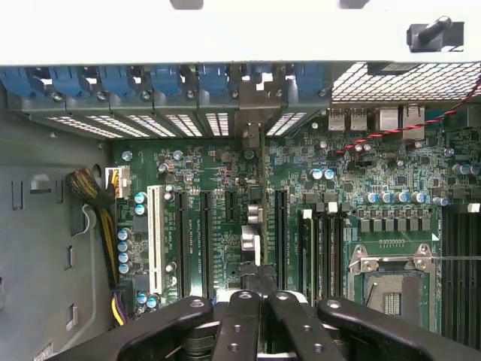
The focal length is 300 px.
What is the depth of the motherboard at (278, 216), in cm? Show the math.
Actual span ≈ 27.7 cm
Endpoints: (117, 207), (446, 226)
Span in the image = √((446 - 117)² + (226 - 207)²) = 330 px
Depth = focal length · actual span / span in the image = 300 · 27.7 / 330 = 25.2 cm
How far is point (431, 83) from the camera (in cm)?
16.8
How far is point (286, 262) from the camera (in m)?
0.245
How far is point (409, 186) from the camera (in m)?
0.249
